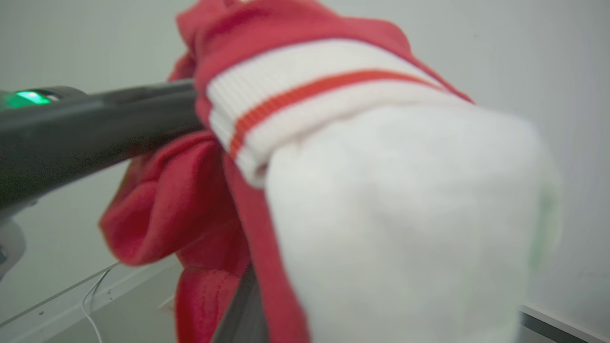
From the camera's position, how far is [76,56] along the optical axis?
0.474 m

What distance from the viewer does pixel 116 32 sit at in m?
0.486

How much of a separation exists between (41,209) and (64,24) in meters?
0.397

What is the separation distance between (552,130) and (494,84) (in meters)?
0.127

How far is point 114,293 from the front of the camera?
22.81 inches

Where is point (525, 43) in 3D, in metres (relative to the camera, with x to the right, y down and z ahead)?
(0.374, -0.246, 0.358)

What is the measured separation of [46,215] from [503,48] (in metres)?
0.973

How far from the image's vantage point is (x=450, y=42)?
43.3 cm

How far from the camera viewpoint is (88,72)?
47.1 centimetres

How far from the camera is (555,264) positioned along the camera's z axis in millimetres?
448

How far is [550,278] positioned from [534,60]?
1.476 feet

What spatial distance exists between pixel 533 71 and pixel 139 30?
2.564ft

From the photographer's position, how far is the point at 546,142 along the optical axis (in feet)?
1.281

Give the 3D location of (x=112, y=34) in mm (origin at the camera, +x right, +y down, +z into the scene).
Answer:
(-415, -344, 484)

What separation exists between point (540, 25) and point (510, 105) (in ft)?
0.419

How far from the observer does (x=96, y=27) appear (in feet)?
1.549

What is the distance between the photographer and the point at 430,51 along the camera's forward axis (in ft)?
1.519

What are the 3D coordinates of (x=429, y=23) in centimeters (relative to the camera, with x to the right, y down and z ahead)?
(25.3, -33.4, 44.4)
